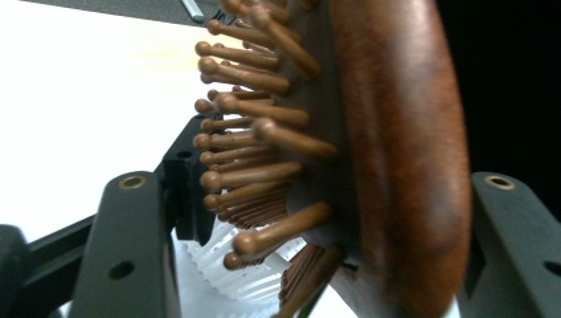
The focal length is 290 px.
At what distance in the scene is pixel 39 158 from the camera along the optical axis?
0.175 m

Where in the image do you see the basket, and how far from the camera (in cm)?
(213, 269), 18.2 cm

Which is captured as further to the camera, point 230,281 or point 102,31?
point 102,31

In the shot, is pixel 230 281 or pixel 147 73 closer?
pixel 230 281

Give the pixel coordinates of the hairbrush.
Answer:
(369, 153)

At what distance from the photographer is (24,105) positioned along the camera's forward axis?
188mm

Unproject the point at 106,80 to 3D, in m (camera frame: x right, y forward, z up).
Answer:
(-0.143, 0.234, 0.065)

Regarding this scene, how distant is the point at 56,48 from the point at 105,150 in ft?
0.335

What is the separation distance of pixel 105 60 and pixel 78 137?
0.087 m

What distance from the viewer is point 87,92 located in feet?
0.719

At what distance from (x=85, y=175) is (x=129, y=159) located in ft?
0.097

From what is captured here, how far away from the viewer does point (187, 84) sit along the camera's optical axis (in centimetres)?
28.3

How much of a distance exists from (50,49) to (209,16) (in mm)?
1575

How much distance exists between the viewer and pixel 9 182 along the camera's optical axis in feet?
0.530

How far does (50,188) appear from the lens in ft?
0.558

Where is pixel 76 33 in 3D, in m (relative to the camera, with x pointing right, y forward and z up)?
(-0.176, 0.244, 0.108)

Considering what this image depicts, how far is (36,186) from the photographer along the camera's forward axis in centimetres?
16.7

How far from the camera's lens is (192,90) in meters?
0.283
